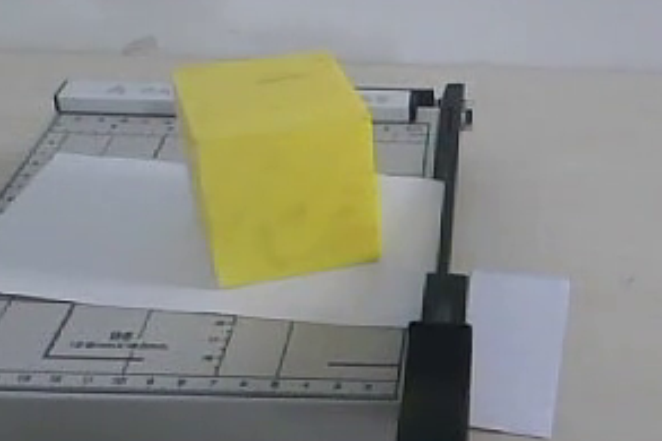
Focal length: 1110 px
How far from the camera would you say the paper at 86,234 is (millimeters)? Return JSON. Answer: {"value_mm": 433}
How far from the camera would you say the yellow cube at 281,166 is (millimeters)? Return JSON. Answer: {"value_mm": 384}
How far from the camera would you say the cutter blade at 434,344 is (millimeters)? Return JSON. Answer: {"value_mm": 327}
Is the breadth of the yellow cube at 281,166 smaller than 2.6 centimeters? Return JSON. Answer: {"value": false}
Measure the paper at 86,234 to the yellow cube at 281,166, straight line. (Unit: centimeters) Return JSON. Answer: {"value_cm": 9.9}
